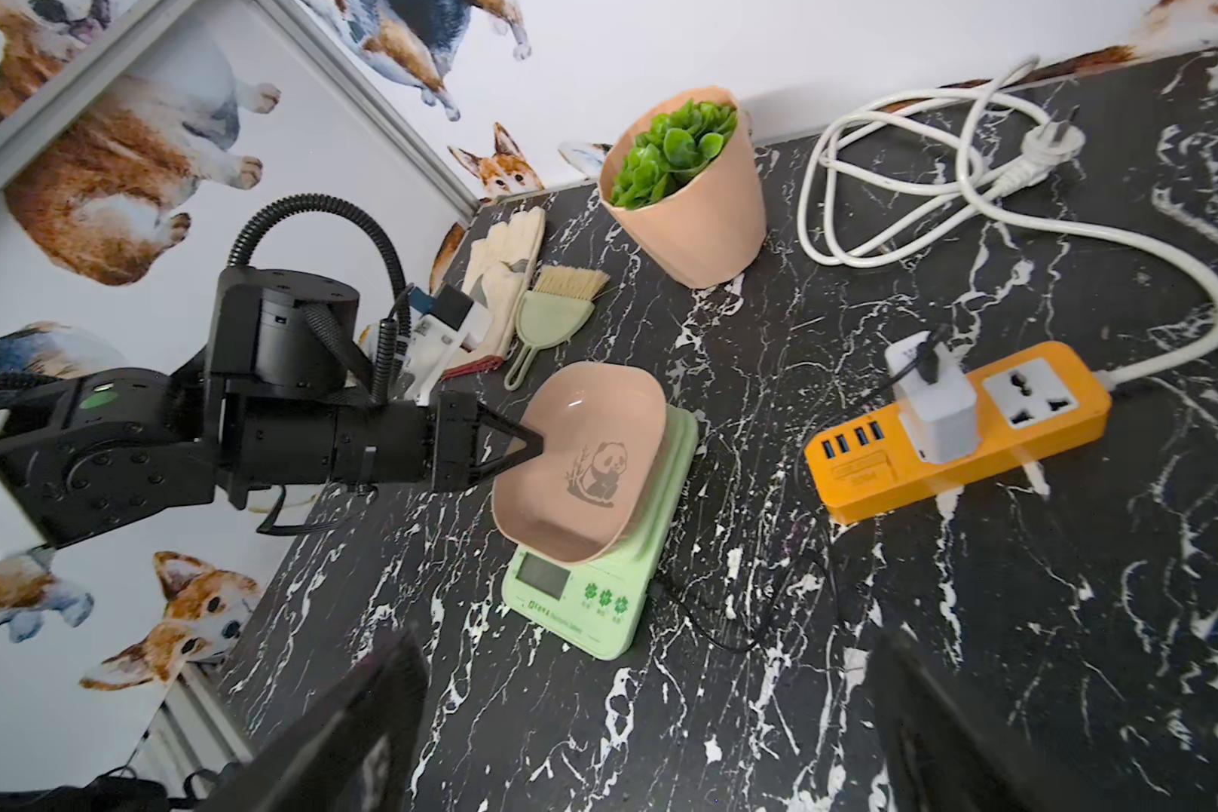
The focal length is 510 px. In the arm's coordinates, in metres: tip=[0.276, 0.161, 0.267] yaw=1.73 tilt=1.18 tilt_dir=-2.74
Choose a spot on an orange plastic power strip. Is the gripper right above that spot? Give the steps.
Orange plastic power strip: at (873, 477)
Where the gripper would land: (887, 741)
Gap right in the image: about 0.029 m (measured parallel to the ground, though from here the point appears left of the landing spot)
Gap up in the image: about 0.122 m
Image right, in the arm's axes = (cos(yaw), sin(yaw)) = (cos(1.73), sin(1.73)) = (-0.159, 0.987)
Image up, in the arm's axes = (-sin(yaw), cos(yaw)) = (-0.987, -0.159)
Move = gap right * image right + gap up * image up = 0.029 * (-0.159, 0.987) + 0.122 * (-0.987, -0.159) = (-0.125, 0.009) m
New position = tip + move = (0.276, 0.161) + (-0.125, 0.009) = (0.151, 0.170) m
Distance to move = sqrt((-0.125)^2 + 0.009^2) = 0.125 m
Lined up (within 0.02 m)? 0.125 >= 0.02, so no
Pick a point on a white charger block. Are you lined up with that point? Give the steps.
White charger block: at (938, 408)
Where the gripper would land: (887, 741)
Gap right in the image: about 0.072 m
Gap up in the image: about 0.126 m
Image right, in the arm's axes = (cos(yaw), sin(yaw)) = (cos(1.73), sin(1.73)) = (-0.159, 0.987)
Image up, in the arm's axes = (-sin(yaw), cos(yaw)) = (-0.987, -0.159)
Move = gap right * image right + gap up * image up = 0.072 * (-0.159, 0.987) + 0.126 * (-0.987, -0.159) = (-0.136, 0.051) m
New position = tip + move = (0.276, 0.161) + (-0.136, 0.051) = (0.140, 0.212) m
Distance to move = sqrt((-0.136)^2 + 0.051^2) = 0.145 m
Lined up (within 0.02 m)? 0.145 >= 0.02, so no
